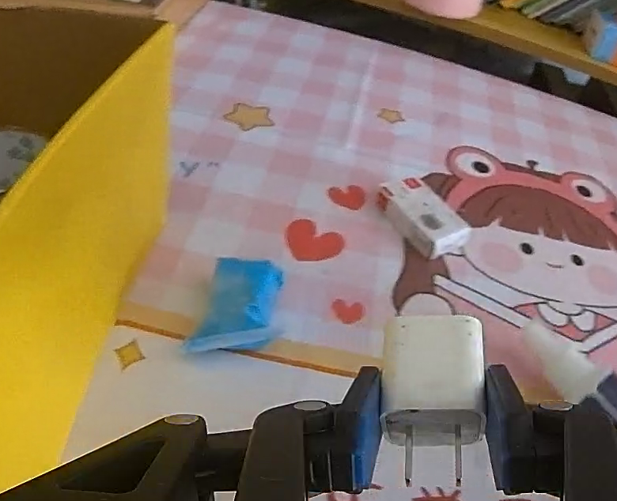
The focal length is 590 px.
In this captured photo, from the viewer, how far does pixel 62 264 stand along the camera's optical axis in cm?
19.8

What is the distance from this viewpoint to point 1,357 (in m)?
0.161

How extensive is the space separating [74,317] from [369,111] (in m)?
0.291

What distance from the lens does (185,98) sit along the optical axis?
41.4 cm

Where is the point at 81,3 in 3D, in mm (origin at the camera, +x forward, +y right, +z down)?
(416, -188, -189)

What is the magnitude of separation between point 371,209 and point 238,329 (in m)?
0.135

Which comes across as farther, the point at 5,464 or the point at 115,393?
the point at 115,393

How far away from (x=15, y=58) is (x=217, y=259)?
0.500ft

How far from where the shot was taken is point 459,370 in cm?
12.6

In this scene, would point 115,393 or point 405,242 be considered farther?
point 405,242

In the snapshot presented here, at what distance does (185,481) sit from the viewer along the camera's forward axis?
82 millimetres

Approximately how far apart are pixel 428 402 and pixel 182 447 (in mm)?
56

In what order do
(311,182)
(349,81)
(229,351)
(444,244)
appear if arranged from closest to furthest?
(229,351)
(444,244)
(311,182)
(349,81)

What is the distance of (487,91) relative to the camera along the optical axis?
50.2 cm

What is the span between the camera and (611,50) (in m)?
0.514

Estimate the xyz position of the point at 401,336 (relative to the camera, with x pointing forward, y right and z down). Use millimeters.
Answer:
(138, 22, 20)

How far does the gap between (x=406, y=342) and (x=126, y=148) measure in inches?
6.06

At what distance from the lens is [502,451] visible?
91 mm

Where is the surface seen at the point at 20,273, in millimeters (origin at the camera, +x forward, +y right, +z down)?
(167, -90, 7)

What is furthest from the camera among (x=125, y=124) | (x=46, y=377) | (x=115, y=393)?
(x=115, y=393)

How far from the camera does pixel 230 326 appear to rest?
0.858 ft

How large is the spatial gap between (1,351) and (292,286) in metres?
0.170

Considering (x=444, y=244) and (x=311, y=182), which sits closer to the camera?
(x=444, y=244)
